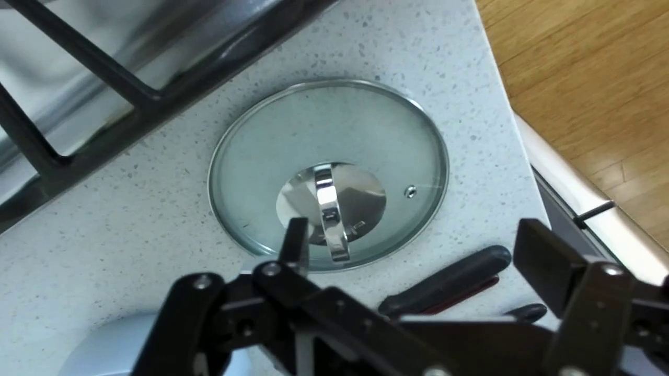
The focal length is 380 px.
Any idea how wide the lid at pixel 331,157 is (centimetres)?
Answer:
Close to 17.4 centimetres.
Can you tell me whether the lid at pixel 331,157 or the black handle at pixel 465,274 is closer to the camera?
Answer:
It looks like the lid is nearer.
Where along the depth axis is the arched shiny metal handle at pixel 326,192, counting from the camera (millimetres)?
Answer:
It's roughly 269 millimetres from the lens.
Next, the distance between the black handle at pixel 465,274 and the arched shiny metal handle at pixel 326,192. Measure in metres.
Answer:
Best guess: 0.166 metres.
